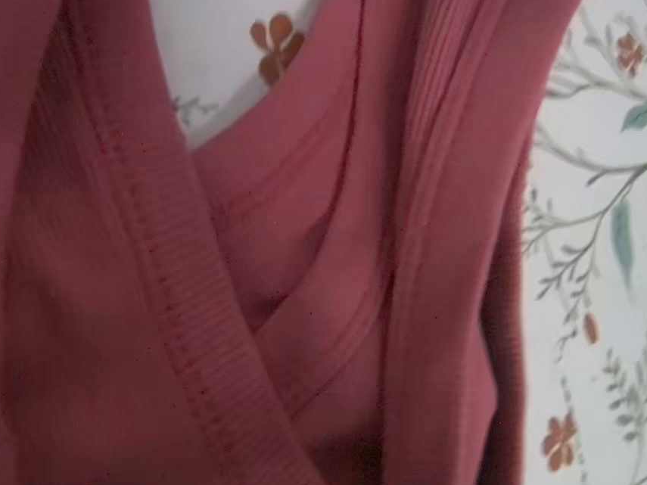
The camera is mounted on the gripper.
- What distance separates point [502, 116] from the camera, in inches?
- 5.3 in.
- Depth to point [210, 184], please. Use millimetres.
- 109 mm.
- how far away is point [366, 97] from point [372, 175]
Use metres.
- 0.019 m.
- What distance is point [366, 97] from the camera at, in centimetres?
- 12.9 cm.
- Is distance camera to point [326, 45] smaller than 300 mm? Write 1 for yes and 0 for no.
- 1
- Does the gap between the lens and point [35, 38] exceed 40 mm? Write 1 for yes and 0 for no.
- 1
